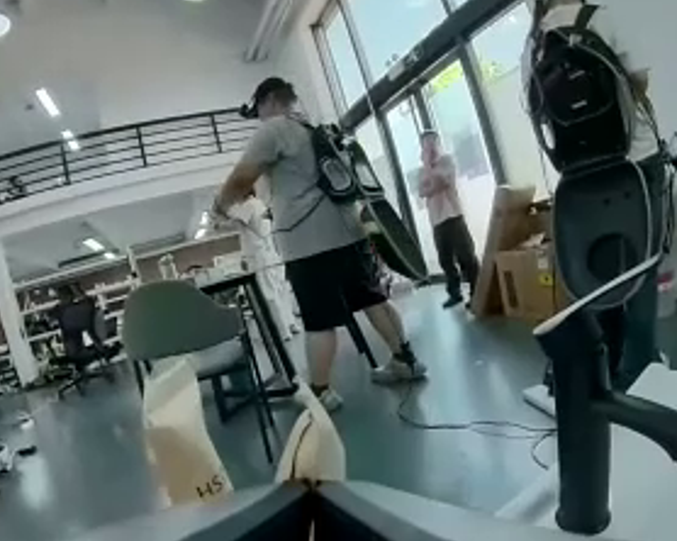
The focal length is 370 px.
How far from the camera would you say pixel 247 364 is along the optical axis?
1.392 meters

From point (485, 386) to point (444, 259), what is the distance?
1895 mm

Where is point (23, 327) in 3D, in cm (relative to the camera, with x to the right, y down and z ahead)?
(-470.7, 78.7, 434.1)

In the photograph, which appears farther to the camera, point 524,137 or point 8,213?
point 8,213

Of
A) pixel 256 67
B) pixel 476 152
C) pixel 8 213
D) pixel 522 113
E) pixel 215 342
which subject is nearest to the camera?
pixel 215 342

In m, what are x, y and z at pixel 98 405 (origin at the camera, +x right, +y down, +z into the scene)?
(-2.051, 1.143, 2.638)

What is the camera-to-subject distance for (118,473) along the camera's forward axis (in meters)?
1.390

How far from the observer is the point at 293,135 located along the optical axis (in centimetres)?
164.4

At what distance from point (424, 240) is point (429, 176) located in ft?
5.056

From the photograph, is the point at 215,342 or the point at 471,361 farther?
the point at 471,361

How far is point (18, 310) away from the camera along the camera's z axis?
14.139 ft

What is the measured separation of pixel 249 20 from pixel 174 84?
73.97 inches

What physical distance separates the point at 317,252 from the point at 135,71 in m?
5.932

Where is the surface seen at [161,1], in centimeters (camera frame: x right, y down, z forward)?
(-296.1, -477.3, 525.3)

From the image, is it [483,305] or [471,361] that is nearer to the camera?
[471,361]

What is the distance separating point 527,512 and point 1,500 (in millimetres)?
2228

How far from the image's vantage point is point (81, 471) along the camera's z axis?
145.1 cm

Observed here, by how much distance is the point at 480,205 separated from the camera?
3792 mm

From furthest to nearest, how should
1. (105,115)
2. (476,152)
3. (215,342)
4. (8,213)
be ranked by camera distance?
(105,115) > (8,213) > (476,152) > (215,342)

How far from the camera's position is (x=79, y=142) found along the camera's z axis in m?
5.225

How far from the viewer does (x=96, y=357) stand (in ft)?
11.157

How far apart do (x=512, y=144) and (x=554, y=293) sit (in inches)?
70.34

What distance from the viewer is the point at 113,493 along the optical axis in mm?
1222
